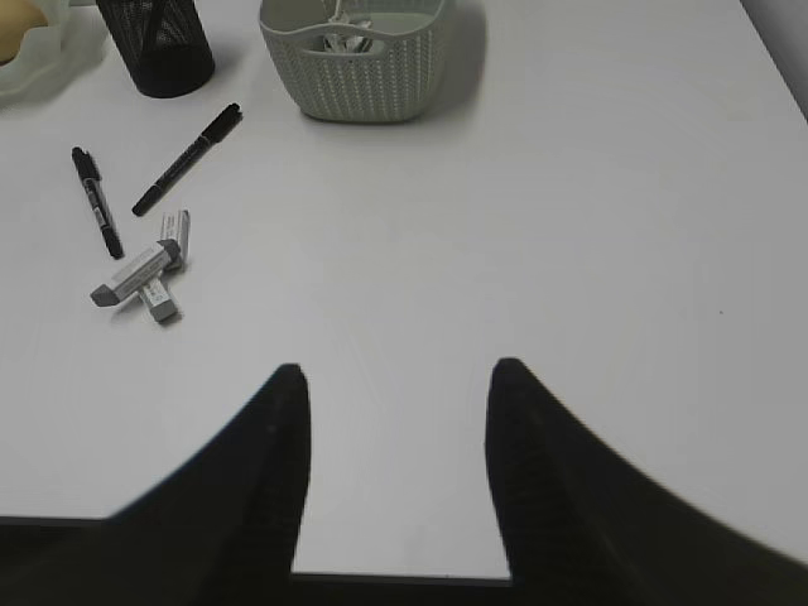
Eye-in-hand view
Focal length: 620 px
the basket at x=388, y=82 depth along approach from fingertips:
41.1 centimetres.
required lateral move for the eraser at x=164, y=251:
Left.
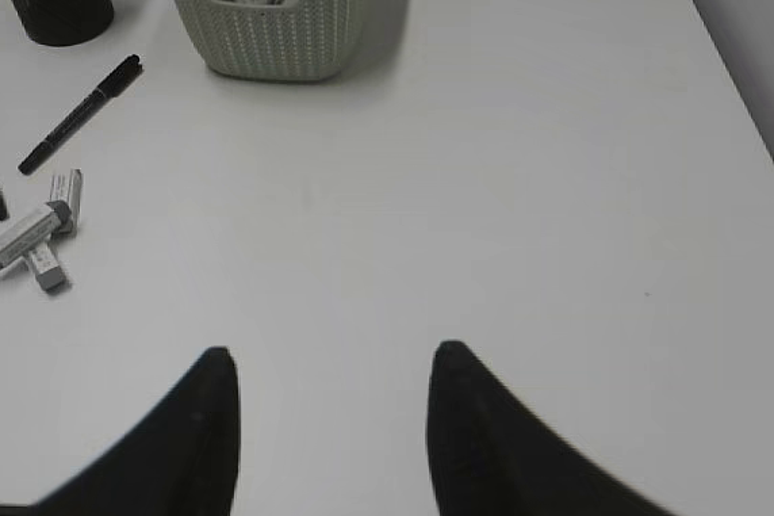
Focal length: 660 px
the basket at x=303, y=38 depth along approach from fingertips:
41.2 centimetres.
required lateral move for the eraser at x=41, y=260:
Left.
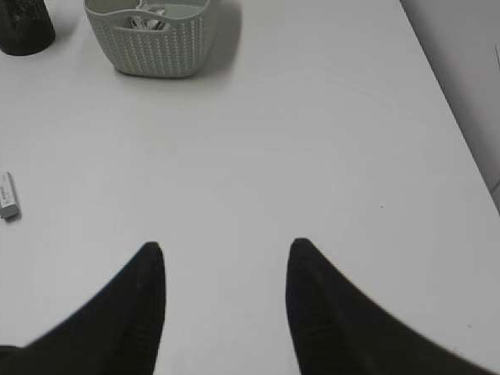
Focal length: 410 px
the basket at x=174, y=50 depth along approach from fingertips:
41.1 centimetres.
required lateral move for the basket at x=174, y=50:
Left.
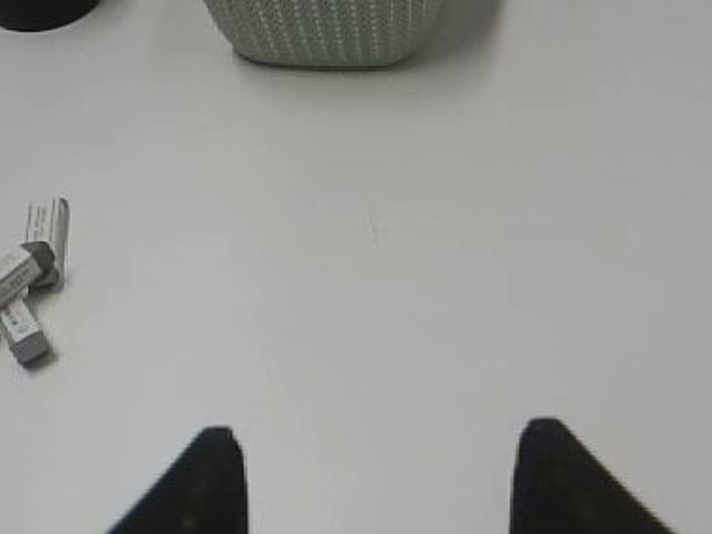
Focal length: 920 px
the basket at x=359, y=10 depth along approach from fingertips:
41.1 centimetres.
required lateral move for the eraser at x=29, y=344:
Left.
